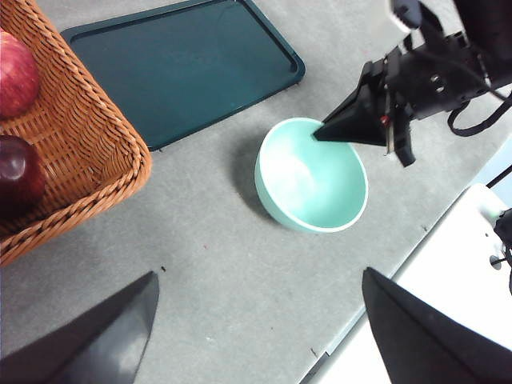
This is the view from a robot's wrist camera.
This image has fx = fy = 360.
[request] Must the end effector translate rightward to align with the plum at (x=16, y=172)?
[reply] no
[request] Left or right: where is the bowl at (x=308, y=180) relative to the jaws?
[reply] right
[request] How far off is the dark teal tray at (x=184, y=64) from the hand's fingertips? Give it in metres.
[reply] approximately 0.366 m
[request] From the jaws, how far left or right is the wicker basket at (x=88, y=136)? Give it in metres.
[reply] 0.153 m to the left
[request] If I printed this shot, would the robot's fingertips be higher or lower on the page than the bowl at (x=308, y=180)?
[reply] lower
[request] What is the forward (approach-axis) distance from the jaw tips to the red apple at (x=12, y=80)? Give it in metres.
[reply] approximately 0.187 m
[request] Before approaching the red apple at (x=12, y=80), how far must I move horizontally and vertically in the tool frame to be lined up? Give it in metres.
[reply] 0.193 m to the left, then 0.054 m up
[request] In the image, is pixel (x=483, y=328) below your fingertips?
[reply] yes
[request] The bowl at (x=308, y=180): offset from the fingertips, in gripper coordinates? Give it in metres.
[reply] 0.052 m to the right, then 0.062 m down, then 0.292 m forward
